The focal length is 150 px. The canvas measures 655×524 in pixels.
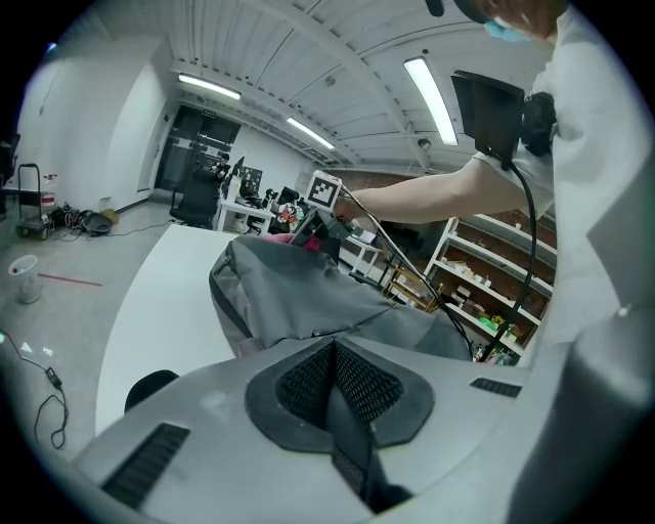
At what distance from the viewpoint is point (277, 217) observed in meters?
2.373

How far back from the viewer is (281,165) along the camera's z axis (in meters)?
4.176

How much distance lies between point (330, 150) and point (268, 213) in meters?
3.603

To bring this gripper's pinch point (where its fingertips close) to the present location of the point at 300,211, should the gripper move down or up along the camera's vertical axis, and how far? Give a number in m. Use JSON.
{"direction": "up", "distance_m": 0.918}

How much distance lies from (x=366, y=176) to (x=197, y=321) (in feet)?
14.789

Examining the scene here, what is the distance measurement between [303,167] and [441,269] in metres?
4.811

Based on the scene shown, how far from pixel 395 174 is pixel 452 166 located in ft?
4.277

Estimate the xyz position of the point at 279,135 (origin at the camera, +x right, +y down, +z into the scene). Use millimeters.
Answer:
(-1458, -3582, 3568)

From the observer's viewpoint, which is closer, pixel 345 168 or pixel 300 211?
pixel 300 211

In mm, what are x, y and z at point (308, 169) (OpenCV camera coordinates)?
(-756, -3068, 4679)

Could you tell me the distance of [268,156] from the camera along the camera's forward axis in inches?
151.80

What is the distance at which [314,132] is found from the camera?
2.697m

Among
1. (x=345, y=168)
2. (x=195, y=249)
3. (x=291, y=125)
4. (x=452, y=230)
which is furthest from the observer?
(x=345, y=168)

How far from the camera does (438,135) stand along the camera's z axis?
1.736m

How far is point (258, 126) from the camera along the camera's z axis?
3.108 metres

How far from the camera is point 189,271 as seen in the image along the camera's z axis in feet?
0.878

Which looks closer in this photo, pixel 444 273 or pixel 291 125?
pixel 444 273

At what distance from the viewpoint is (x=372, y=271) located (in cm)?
335.6

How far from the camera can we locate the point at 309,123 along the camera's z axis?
2.748 m

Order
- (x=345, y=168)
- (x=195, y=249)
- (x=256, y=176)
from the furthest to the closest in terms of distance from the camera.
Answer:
(x=345, y=168) > (x=256, y=176) > (x=195, y=249)

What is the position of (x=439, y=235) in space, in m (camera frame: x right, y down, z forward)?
(1.768, -0.423, 2.226)

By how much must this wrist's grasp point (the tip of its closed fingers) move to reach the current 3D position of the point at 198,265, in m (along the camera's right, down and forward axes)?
(-0.324, -0.044, 0.192)

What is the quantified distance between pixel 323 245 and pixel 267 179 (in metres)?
4.365

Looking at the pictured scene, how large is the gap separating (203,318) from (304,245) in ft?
0.873

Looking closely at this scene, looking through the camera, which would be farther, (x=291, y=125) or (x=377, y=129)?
(x=291, y=125)

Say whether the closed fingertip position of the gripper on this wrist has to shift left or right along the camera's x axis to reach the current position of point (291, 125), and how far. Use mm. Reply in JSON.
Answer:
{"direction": "left", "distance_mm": 1020}

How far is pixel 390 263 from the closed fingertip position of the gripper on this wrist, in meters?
2.864
